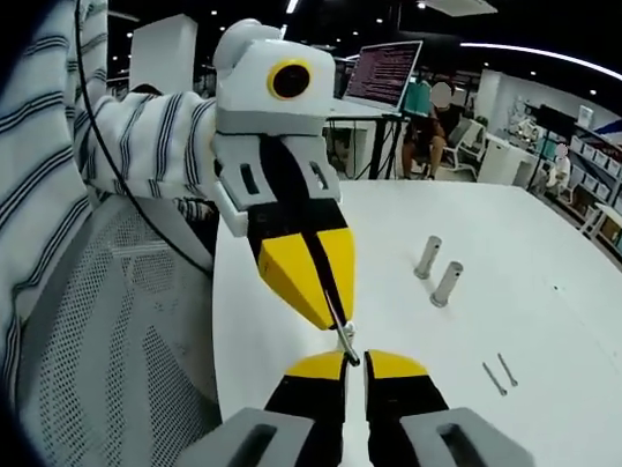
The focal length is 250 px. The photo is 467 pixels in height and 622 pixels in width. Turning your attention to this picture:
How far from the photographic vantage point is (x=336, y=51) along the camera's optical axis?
4.502m

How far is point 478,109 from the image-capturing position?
4.152 m

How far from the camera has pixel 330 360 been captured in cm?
9.5

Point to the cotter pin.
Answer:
(346, 335)

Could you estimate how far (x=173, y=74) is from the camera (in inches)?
115.10

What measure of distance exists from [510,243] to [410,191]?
28.9 cm

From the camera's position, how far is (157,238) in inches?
10.00

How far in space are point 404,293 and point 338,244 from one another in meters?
0.227

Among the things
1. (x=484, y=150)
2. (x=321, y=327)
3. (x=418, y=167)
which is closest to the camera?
(x=321, y=327)

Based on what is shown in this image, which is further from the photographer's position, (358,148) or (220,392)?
(358,148)

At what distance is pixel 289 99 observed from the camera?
13.3 centimetres

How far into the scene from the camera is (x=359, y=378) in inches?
8.23

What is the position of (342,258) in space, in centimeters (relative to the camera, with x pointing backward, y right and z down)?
(-11.9, 1.5, 1.2)

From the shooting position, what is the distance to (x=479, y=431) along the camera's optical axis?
35 mm

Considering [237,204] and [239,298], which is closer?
[237,204]

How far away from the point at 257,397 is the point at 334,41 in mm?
6180

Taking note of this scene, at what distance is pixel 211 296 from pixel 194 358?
10.1cm

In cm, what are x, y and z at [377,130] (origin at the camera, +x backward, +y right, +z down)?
(-81.9, 23.6, -38.4)
